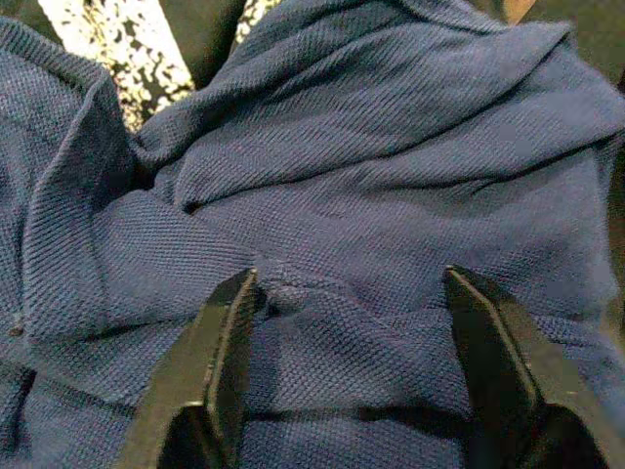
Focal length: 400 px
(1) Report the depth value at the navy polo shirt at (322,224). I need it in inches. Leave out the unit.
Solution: 5
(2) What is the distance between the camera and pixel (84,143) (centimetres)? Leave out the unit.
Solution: 10
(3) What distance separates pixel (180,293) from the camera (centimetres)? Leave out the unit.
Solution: 10
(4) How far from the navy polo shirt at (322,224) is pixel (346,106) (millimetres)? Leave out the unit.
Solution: 35
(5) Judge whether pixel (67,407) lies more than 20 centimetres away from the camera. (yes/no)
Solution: no
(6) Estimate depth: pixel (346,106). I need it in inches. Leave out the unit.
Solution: 5
